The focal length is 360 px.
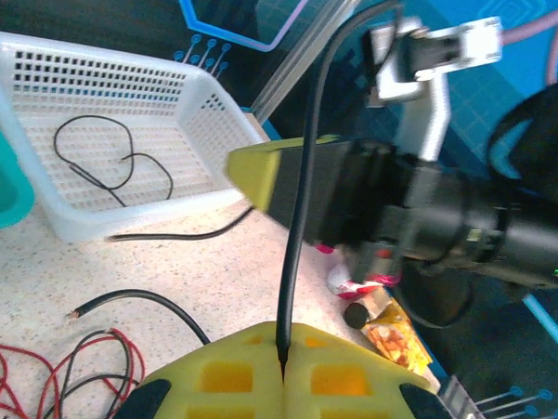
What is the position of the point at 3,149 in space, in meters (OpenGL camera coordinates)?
(-0.245, 0.054, -0.318)

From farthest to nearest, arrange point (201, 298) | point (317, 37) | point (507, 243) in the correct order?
point (317, 37), point (201, 298), point (507, 243)

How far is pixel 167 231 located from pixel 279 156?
0.362 m

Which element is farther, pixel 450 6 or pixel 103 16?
pixel 450 6

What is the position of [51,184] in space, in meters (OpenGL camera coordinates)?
(-0.207, 0.023, -0.326)

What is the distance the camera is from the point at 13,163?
31.4 cm

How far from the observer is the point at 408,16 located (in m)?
0.676

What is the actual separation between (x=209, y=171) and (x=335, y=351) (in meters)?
0.575

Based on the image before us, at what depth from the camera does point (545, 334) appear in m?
0.604

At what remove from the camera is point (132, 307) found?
1.349 ft

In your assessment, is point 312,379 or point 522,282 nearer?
point 312,379

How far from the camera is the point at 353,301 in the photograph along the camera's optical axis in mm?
654

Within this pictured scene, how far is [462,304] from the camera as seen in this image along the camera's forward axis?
26.78 inches

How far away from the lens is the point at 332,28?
0.756 meters

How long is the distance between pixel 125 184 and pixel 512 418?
778mm

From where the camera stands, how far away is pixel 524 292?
20.6 cm

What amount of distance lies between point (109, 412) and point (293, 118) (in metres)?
0.706

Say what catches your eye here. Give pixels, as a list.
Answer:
- black cable [302,202]
